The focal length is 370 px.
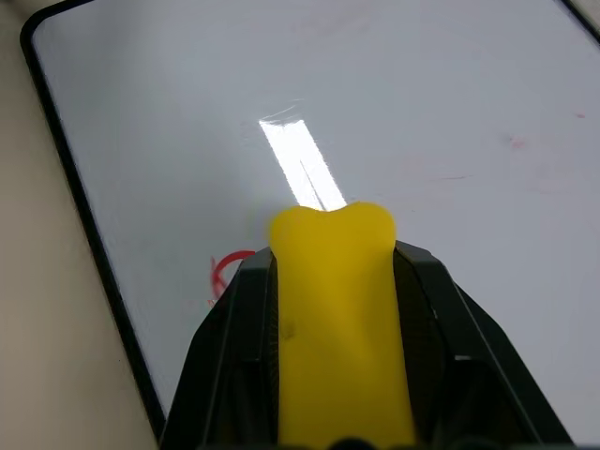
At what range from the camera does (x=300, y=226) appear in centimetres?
9.6

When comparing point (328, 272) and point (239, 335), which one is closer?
point (239, 335)

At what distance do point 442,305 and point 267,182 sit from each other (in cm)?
8.8

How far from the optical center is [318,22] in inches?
6.21

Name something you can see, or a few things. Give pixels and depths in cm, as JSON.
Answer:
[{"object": "eraser", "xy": [332, 308], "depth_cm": 8.2}]

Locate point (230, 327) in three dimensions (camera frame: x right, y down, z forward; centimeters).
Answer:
(-1.1, 1.8, 6.5)

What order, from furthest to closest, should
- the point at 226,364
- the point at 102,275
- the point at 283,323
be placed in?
the point at 102,275
the point at 283,323
the point at 226,364

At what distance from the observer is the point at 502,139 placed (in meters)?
0.15

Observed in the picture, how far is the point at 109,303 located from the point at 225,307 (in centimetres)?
7.7

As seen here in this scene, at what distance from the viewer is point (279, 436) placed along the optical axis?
7.2 cm

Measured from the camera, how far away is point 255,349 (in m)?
0.06

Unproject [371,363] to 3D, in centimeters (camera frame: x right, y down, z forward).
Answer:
(1.6, 2.9, 7.6)

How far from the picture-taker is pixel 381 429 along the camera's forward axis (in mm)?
70

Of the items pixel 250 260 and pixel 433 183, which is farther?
pixel 433 183

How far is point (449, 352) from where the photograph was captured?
0.06 metres

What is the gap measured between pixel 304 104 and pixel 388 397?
4.47 inches

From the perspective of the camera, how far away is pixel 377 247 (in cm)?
9.1
